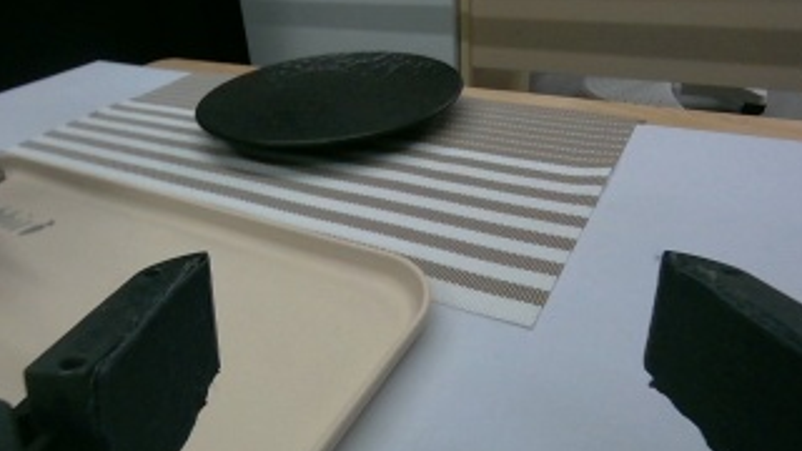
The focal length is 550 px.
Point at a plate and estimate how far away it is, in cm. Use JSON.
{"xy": [332, 98], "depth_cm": 45.2}
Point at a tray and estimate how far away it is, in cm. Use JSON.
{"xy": [269, 306], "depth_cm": 24.6}
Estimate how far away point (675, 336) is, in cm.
9.2
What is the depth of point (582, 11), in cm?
132.0
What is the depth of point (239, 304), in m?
0.25
